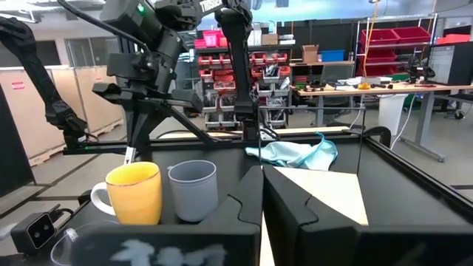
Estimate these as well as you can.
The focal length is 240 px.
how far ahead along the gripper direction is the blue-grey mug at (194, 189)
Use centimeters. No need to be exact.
24 cm
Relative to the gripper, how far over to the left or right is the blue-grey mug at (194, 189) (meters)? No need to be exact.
0.08 m to the left
